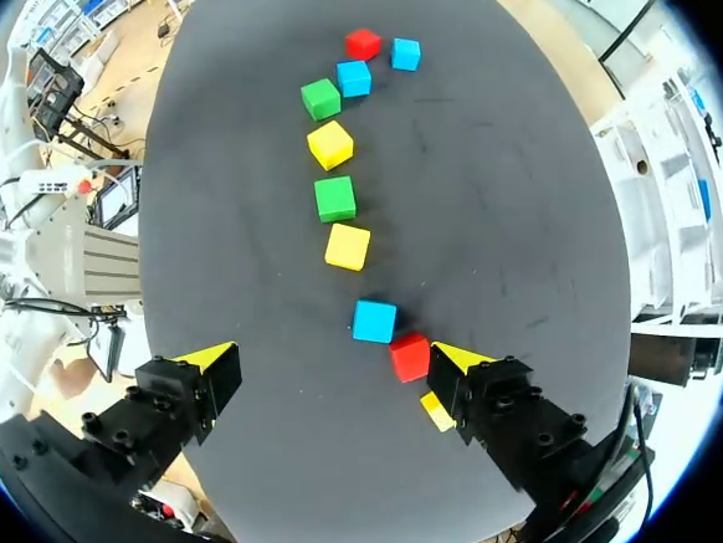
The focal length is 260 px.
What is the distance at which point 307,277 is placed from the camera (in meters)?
0.228

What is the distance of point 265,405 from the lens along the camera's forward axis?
0.724 ft

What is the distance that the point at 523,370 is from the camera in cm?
7.0

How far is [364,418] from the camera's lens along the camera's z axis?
0.736ft

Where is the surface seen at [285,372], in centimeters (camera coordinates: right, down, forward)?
(-6.9, 9.4, 22.3)

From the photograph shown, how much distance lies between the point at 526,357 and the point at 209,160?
40.2 cm

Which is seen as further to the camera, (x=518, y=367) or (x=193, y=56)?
(x=193, y=56)

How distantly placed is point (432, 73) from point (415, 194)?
0.174m

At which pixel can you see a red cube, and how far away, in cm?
(410, 358), 19.9 cm

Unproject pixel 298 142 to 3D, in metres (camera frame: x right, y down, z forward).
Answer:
(-0.062, -0.129, 0.235)

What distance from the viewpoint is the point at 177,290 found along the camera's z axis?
22.2 centimetres

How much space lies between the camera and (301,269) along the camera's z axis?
0.750 feet

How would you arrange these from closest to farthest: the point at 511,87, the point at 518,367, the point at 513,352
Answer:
the point at 518,367, the point at 513,352, the point at 511,87

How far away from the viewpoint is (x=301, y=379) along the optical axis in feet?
0.734

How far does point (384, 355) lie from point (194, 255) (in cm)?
20.8

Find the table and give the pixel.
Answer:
(485, 153)

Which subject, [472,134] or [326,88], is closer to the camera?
[326,88]

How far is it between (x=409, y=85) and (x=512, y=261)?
0.227m

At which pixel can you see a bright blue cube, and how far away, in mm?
(373, 321), 201 mm

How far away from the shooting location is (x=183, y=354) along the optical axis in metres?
0.218
